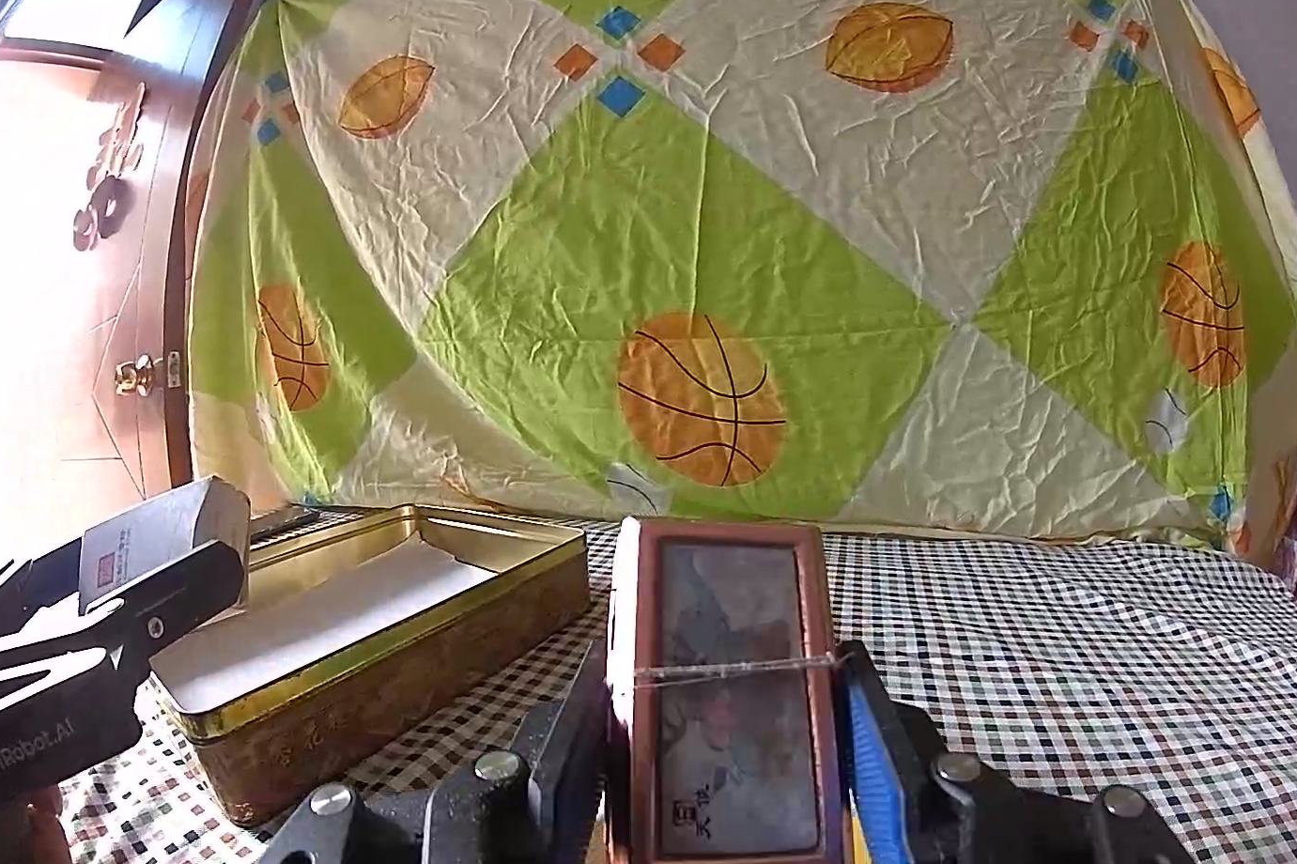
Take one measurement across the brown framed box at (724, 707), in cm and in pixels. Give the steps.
True size ≈ 3.9 cm
Endpoints: (611, 707), (832, 707)
Size in pixels = 832 - 611 = 221 px
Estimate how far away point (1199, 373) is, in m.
0.444
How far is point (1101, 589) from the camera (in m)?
0.398
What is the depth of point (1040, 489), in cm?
50.0
